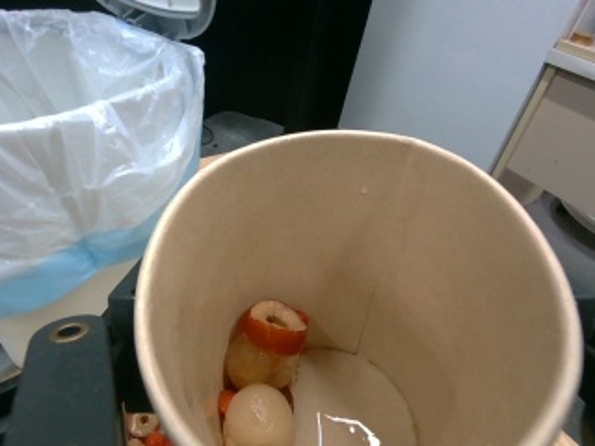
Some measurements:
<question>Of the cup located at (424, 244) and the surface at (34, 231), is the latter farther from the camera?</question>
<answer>Yes</answer>
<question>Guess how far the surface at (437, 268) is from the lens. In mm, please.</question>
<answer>105 mm</answer>
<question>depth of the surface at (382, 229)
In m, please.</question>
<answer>0.119 m</answer>
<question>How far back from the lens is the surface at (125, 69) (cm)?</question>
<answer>32.8 cm</answer>
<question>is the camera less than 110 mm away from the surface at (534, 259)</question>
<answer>Yes</answer>
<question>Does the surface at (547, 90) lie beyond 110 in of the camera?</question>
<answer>No</answer>
